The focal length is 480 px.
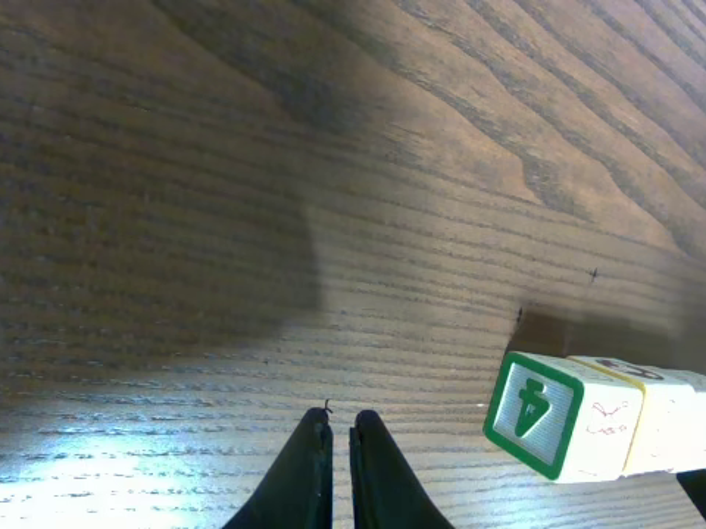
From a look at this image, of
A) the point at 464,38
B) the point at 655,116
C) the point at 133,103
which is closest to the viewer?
the point at 133,103

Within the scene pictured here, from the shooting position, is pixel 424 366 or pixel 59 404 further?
pixel 424 366

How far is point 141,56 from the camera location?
9.1 cm

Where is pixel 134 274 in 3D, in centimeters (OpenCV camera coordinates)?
(-4.5, 0.2, 9.7)

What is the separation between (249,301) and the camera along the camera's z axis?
0.361 ft

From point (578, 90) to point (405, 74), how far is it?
0.223 ft

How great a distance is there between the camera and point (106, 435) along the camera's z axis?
3.90 inches

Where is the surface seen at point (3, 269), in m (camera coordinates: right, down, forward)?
(-0.064, 0.001, 0.085)

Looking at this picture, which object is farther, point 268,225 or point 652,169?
point 652,169

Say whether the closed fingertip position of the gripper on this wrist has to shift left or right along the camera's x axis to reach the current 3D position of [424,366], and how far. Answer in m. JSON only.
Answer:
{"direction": "right", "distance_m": 0.024}

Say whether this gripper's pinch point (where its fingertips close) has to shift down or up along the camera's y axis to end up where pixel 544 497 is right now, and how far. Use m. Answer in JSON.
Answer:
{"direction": "down", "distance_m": 0.055}

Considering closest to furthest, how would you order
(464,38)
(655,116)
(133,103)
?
(133,103) < (464,38) < (655,116)

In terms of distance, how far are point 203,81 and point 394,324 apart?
77 millimetres

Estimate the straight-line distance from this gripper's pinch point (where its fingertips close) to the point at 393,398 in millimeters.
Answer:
44

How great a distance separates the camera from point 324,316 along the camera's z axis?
0.395 feet

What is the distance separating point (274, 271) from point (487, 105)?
0.077 metres

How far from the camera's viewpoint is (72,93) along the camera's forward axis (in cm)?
8.6

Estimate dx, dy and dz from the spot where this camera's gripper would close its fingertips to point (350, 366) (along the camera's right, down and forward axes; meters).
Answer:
(0.003, -0.007, 0.032)

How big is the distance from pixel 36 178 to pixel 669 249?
217mm

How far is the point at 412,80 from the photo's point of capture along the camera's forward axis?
0.122m

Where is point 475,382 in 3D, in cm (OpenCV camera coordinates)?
(3.9, 3.7, 15.2)

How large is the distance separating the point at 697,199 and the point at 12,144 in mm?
235

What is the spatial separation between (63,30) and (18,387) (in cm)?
6.7

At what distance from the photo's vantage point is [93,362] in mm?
95

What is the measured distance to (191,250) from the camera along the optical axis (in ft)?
0.334

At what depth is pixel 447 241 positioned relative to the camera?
0.448ft
